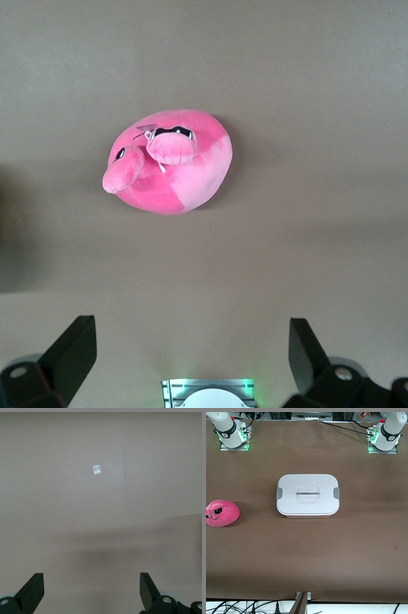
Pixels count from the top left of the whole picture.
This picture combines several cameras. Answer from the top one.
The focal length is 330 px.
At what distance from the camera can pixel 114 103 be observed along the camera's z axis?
541 millimetres

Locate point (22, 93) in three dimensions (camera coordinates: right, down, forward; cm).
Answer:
(-29.7, -18.0, 54.8)

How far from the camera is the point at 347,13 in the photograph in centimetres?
47.5

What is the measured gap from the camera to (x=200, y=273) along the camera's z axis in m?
0.62

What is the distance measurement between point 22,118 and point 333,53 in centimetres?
51.2

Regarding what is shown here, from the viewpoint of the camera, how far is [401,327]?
2.019ft

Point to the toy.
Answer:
(175, 166)

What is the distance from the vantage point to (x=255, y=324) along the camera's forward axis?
63.8cm

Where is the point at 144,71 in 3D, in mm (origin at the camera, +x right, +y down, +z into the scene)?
(-94, -209, 523)

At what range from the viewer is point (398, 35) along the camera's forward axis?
477 mm

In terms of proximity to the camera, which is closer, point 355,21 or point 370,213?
point 355,21

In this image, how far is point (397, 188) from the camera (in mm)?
541

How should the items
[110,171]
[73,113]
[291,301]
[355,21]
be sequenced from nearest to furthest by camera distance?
[110,171]
[355,21]
[73,113]
[291,301]

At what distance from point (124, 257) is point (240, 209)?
0.767ft

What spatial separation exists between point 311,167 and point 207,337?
0.39 m

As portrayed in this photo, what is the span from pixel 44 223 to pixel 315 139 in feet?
1.65

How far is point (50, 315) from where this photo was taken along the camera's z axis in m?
0.67

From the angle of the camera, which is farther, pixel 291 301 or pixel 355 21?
pixel 291 301
